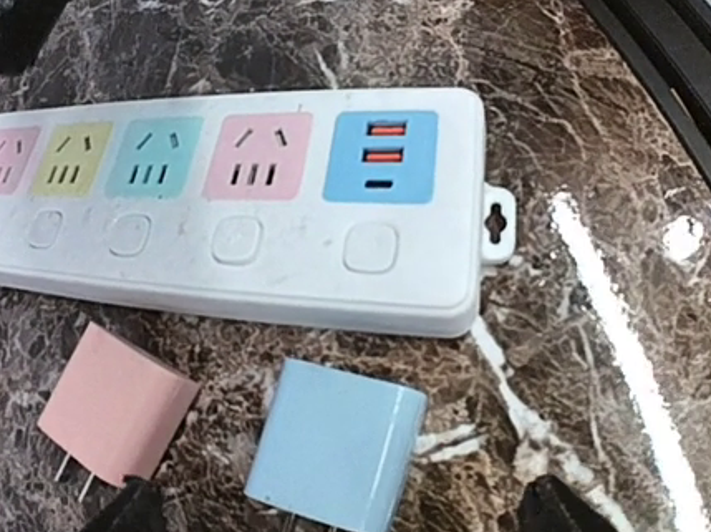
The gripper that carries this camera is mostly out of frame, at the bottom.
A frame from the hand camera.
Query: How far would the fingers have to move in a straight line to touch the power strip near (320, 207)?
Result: Around 9.8cm to the power strip near (320, 207).
